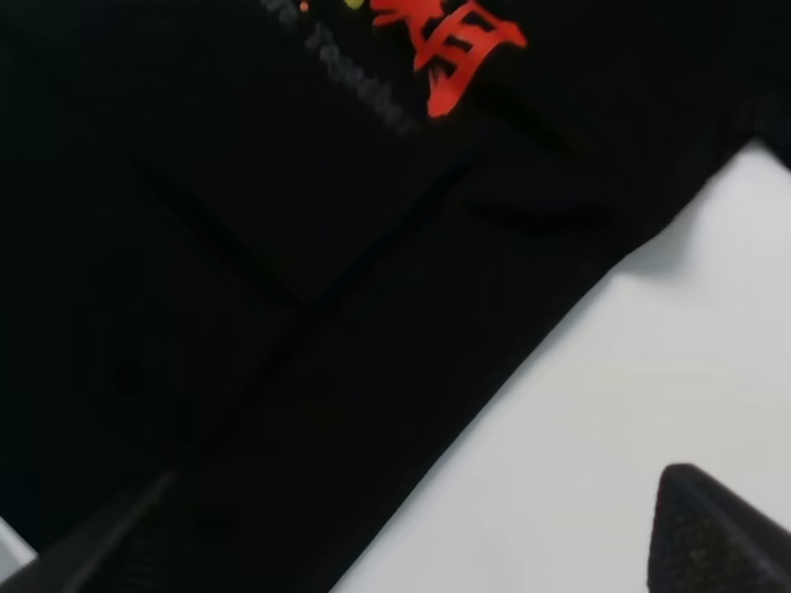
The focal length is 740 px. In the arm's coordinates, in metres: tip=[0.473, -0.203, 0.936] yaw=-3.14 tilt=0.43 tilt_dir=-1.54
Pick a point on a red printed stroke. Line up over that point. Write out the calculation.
Red printed stroke: at (443, 87)
Going straight down, the gripper lands at: (409, 388)
Offset right in the image ≈ 0.017 m
Offset up in the image ≈ 0.136 m
Image right, in the arm's axes = (cos(yaw), sin(yaw)) = (cos(-3.14), sin(-3.14)) = (-1.000, -0.002)
Image up, in the arm's axes = (-sin(yaw), cos(yaw)) = (0.002, -1.000)
Move = offset right × image right + offset up × image up = 0.017 × (-1.000, -0.002) + 0.136 × (0.002, -1.000) = (-0.017, -0.136) m
Goal = tip + move = (0.473, -0.203) + (-0.017, -0.136) = (0.456, -0.339) m
Length of the move = √((-0.017)² + (-0.136)²) = 0.137 m
Lined up before moving (within 0.02 m)? 0.137 ≥ 0.02, so no
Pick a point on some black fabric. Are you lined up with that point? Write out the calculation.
Black fabric: at (278, 274)
Going straight down, the gripper lands at: (409, 388)
Offset right in the image ≈ -0.057 m
Offset up in the image ≈ 0.050 m
Image right, in the arm's axes = (cos(yaw), sin(yaw)) = (cos(-3.14), sin(-3.14)) = (-1.000, -0.002)
Image up, in the arm's axes = (-sin(yaw), cos(yaw)) = (0.002, -1.000)
Move = offset right × image right + offset up × image up = -0.057 × (-1.000, -0.002) + 0.050 × (0.002, -1.000) = (0.057, -0.050) m
Goal = tip + move = (0.473, -0.203) + (0.057, -0.050) = (0.530, -0.253) m
Length of the move = √(0.057² + (-0.050)²) = 0.076 m
Lined up (within 0.02 m)? 0.076 ≥ 0.02, so no
